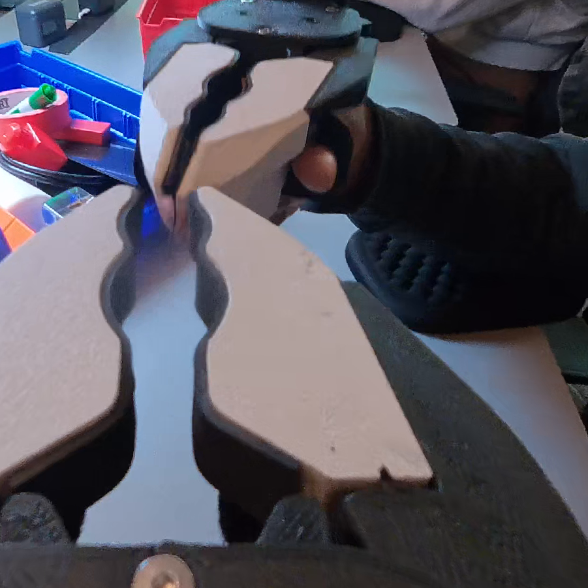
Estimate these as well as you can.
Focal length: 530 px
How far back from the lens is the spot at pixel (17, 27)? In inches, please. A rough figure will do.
~28 inches
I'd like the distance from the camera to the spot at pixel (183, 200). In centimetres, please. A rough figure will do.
~15 centimetres
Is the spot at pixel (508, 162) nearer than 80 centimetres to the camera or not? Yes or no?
yes
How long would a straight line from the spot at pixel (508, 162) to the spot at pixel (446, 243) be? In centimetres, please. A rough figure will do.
~7 centimetres
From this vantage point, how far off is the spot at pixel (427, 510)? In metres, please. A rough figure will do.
~0.07 metres
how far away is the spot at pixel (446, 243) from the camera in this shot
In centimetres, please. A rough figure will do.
~42 centimetres
